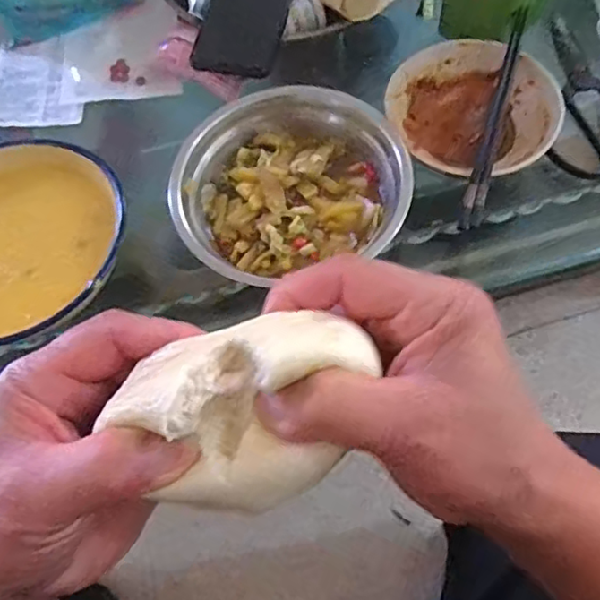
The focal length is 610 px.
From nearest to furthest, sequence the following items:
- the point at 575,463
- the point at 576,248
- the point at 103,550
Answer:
the point at 575,463, the point at 103,550, the point at 576,248

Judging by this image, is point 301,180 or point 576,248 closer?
point 301,180

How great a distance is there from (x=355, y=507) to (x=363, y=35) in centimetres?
61.2

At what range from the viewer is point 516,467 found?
0.703 feet

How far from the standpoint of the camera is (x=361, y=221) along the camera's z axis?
1.548ft

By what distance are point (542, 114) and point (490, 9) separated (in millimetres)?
112

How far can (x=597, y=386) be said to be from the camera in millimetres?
873

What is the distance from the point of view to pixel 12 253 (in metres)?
0.451

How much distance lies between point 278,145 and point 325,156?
4.3cm

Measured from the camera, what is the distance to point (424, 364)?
0.737 ft

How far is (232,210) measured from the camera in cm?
48.0

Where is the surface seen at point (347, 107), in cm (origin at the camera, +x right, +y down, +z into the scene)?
(3.6, -14.8, 46.3)

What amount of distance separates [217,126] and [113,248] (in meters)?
0.130

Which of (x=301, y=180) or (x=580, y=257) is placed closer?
(x=301, y=180)

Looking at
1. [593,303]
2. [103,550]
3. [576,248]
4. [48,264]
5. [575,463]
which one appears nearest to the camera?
[575,463]

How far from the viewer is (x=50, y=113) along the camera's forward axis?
1.867ft

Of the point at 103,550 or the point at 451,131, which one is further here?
the point at 451,131

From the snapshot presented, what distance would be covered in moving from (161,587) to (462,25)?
74.1 cm

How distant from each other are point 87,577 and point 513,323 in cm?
76.0

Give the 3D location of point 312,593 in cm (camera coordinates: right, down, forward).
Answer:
(1.6, 37.8, 78.4)

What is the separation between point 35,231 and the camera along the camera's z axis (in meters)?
0.454

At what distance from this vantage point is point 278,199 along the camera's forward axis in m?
0.473

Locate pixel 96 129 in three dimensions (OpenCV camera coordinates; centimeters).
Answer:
(-23.7, -19.9, 70.8)
